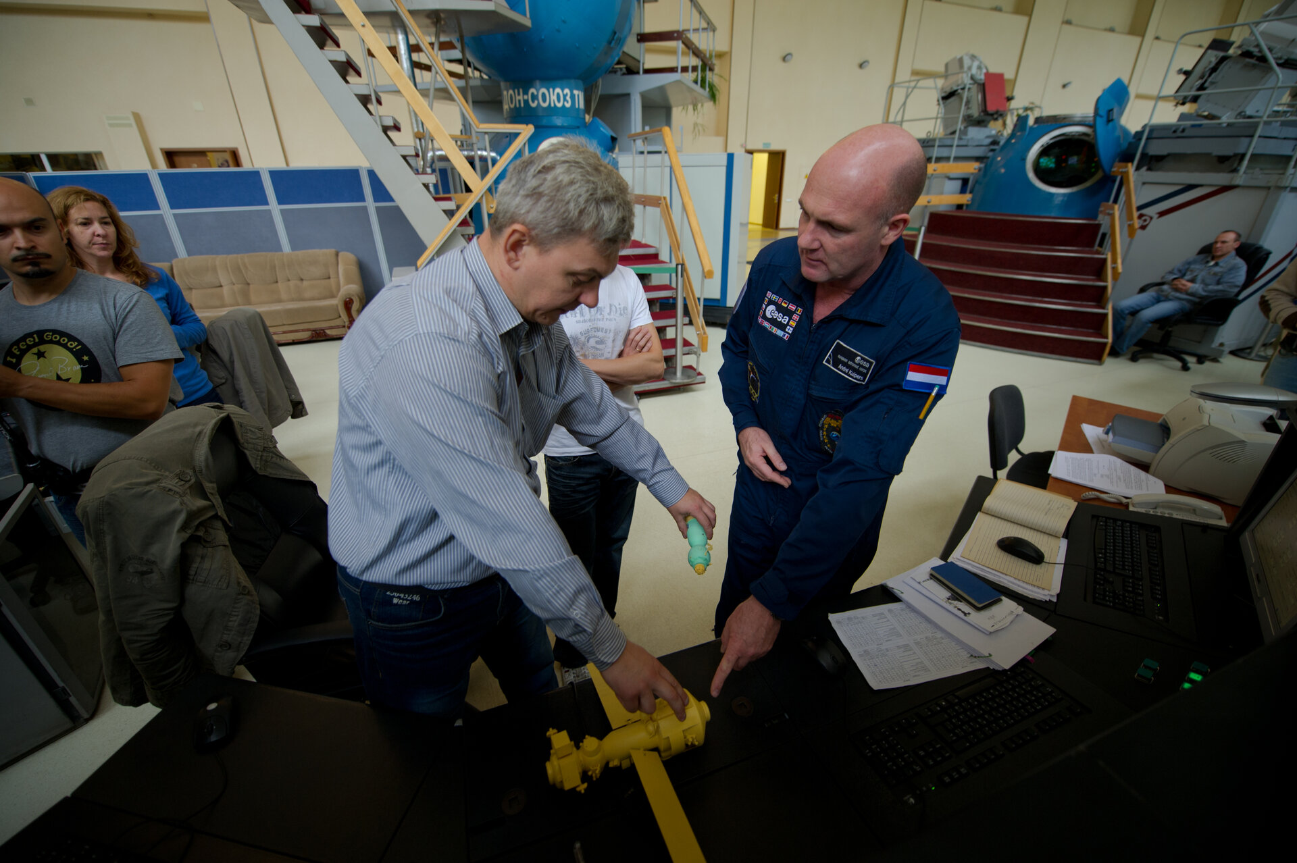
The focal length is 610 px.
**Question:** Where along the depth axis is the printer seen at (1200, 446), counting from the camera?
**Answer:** 174.8cm

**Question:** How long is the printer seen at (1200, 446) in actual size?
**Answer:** 47.5cm

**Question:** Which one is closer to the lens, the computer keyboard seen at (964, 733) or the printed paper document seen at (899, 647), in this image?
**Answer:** The computer keyboard

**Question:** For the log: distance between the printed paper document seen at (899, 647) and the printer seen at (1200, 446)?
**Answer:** 130.1cm

